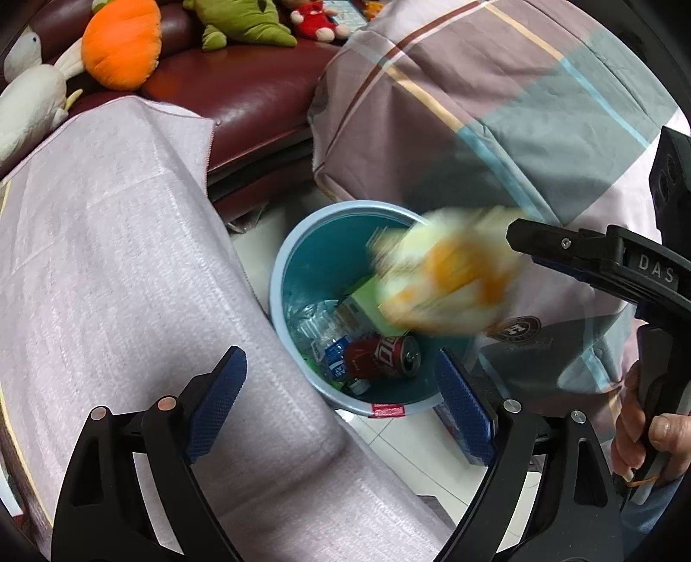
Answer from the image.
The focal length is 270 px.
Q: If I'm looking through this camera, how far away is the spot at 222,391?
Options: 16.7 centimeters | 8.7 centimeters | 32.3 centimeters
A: 8.7 centimeters
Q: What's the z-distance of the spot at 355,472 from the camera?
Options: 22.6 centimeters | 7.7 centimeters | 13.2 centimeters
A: 13.2 centimeters
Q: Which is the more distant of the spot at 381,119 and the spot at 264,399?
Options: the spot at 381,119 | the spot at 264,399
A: the spot at 381,119
